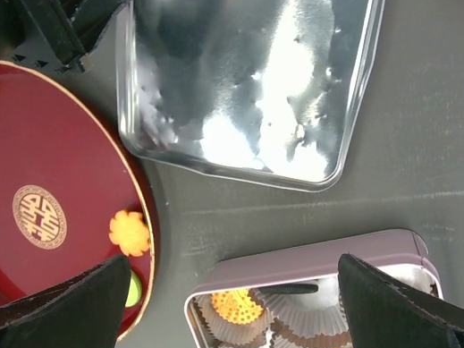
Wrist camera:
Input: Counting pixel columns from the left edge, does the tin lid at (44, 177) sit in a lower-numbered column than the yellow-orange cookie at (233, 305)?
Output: yes
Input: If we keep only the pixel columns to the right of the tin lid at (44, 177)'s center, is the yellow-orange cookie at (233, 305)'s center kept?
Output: yes
